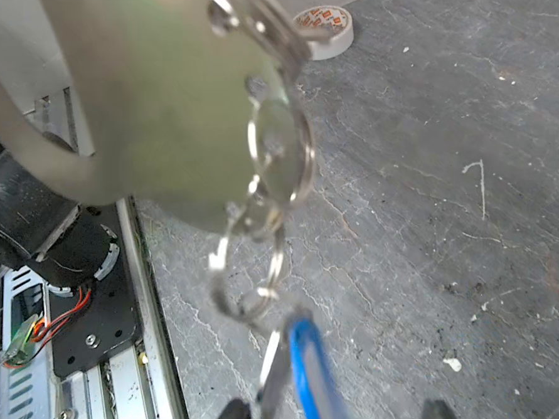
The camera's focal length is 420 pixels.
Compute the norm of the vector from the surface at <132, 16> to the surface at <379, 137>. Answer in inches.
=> 16.3 inches.
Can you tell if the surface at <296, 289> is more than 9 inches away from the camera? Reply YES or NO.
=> YES.
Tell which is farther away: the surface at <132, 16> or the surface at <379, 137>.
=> The surface at <379, 137>.
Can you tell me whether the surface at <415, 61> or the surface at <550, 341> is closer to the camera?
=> The surface at <550, 341>.
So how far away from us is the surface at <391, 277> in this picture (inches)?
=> 14.2 inches.
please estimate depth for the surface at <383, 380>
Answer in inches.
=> 12.5 inches.
